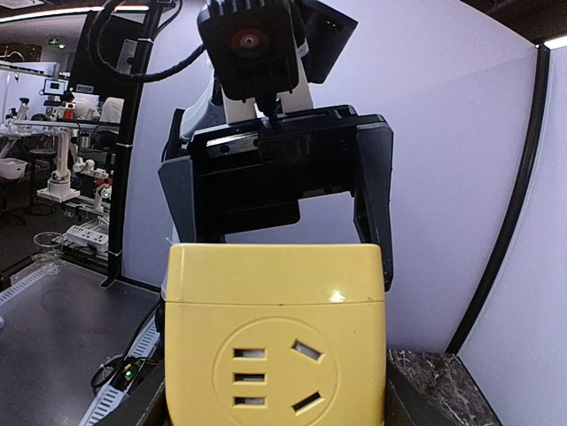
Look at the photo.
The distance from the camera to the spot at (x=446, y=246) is 0.703 meters.
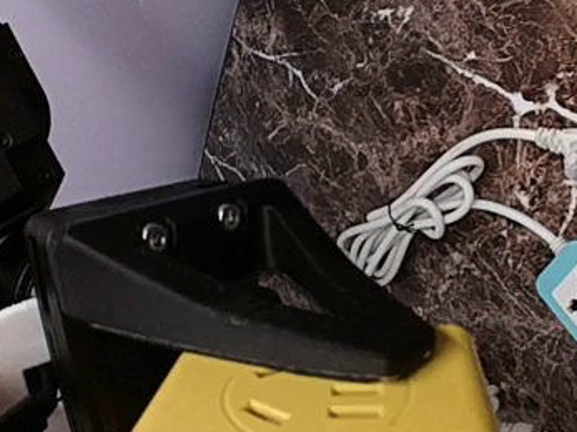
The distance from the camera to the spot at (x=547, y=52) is 0.343 meters.
